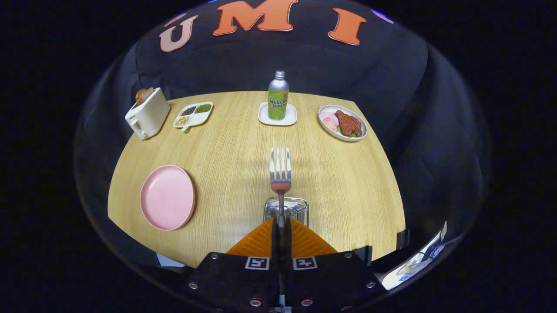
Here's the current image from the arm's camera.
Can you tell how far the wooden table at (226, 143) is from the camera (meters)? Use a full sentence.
From the lens, the wooden table at (226, 143) is about 0.414 m away.

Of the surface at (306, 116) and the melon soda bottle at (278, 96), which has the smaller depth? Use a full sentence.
Depth-wise, of the surface at (306, 116) and the melon soda bottle at (278, 96), the nearer is the melon soda bottle at (278, 96).

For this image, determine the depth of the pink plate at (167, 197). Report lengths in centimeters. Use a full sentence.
The camera sees the pink plate at (167, 197) at a depth of 29.0 cm.

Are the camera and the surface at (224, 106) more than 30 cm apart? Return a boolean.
True

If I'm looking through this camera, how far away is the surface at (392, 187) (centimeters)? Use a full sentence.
From the viewpoint of this photo, the surface at (392, 187) is 35.7 cm away.

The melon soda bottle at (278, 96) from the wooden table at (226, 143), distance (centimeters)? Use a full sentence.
The Euclidean distance from the melon soda bottle at (278, 96) to the wooden table at (226, 143) measures 22.6 cm.

